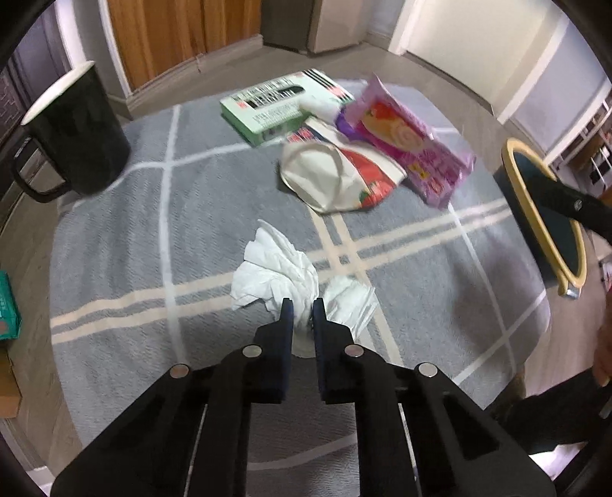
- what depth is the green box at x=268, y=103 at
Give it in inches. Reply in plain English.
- Measured from the camera, the green box at x=268, y=103 is 7.6 inches away.
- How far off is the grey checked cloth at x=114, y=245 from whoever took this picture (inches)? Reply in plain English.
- The photo places the grey checked cloth at x=114, y=245 at a depth of 5.6 inches.
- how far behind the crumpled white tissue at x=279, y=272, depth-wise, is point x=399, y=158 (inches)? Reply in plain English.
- From the camera, point x=399, y=158 is more distant than the crumpled white tissue at x=279, y=272 by 1.3 inches.
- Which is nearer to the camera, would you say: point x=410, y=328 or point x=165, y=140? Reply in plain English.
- Of point x=410, y=328 and point x=165, y=140, the camera is closer to point x=410, y=328.
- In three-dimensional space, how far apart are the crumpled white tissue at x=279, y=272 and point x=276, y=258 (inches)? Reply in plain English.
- distance from the crumpled white tissue at x=279, y=272 to point x=276, y=258 is roughly 0.3 inches
